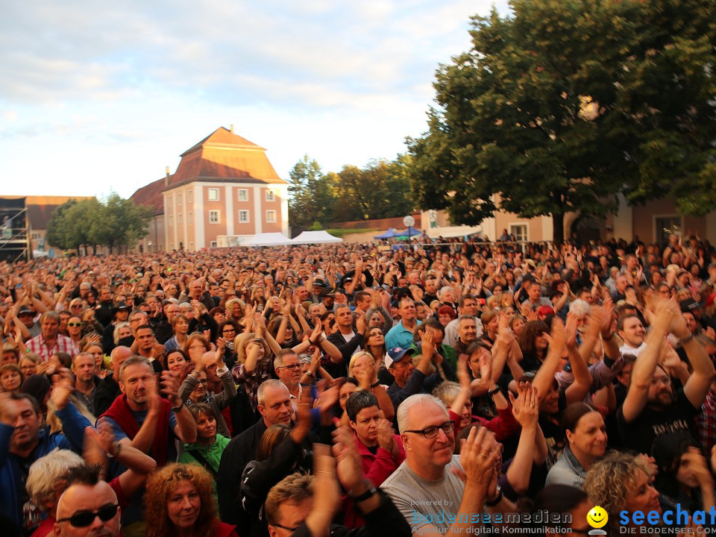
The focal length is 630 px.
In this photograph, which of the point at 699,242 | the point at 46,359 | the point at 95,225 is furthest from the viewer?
the point at 95,225

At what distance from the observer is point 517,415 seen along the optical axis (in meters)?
3.15

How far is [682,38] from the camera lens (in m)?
16.9

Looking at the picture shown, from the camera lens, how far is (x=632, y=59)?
18.1 metres

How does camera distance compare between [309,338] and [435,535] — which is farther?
[309,338]

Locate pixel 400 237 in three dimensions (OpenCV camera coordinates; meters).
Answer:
(2.82, -2.08, 41.97)

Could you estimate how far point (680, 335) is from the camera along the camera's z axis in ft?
13.0

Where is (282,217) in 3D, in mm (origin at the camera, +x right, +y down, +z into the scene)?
(-8736, -5896, 72239)

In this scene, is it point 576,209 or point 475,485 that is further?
point 576,209

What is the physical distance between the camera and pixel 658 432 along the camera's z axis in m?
3.82

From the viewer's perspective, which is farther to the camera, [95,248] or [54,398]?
[95,248]

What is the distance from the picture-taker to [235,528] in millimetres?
3140

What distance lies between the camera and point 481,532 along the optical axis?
2.50m

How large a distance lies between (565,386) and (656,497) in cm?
169

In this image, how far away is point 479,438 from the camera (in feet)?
7.99

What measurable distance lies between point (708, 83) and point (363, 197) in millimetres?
53992

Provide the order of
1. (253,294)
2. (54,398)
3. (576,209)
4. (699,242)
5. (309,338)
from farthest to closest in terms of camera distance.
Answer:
(576,209) → (699,242) → (253,294) → (309,338) → (54,398)

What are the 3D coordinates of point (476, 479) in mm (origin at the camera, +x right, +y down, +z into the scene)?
(454, 804, 2389)

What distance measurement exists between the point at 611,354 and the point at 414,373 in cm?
154

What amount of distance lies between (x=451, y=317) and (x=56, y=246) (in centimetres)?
7315

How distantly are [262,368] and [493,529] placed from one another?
327 cm

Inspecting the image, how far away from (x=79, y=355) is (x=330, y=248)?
3234 centimetres

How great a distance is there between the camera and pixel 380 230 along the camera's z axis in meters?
57.7
